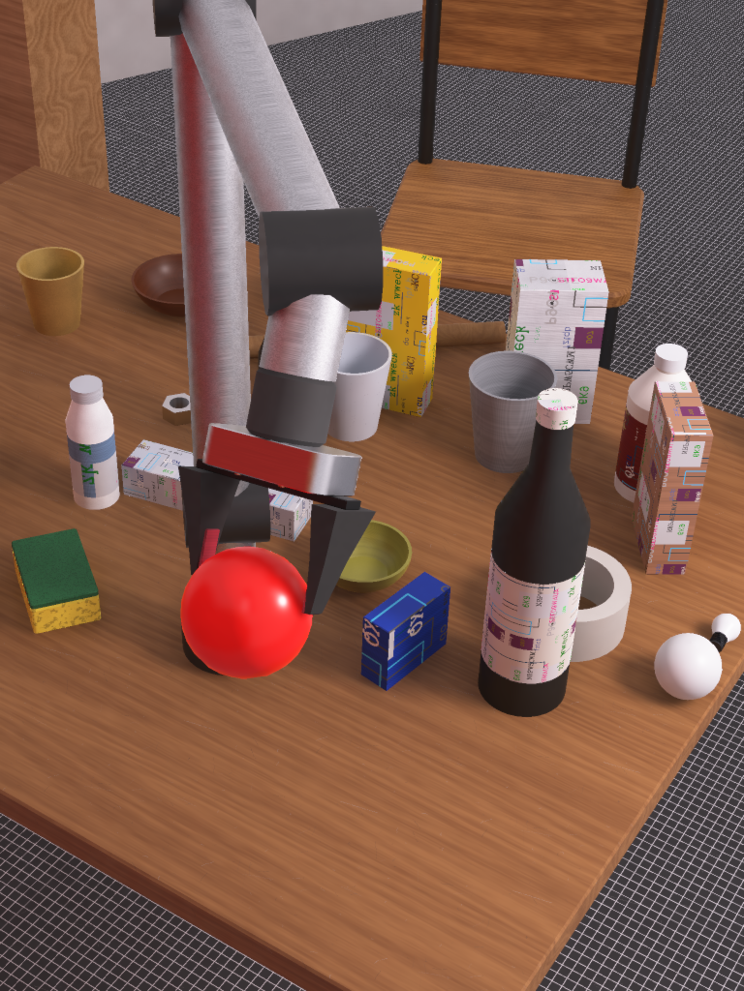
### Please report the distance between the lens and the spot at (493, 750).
4.3ft

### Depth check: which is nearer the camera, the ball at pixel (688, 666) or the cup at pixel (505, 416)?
The ball

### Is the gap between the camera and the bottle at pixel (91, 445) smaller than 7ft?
Yes

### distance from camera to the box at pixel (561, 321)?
5.3ft

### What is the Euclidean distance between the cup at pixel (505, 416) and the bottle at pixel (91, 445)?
1.3ft

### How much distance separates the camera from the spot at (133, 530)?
5.0ft

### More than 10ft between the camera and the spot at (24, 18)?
No

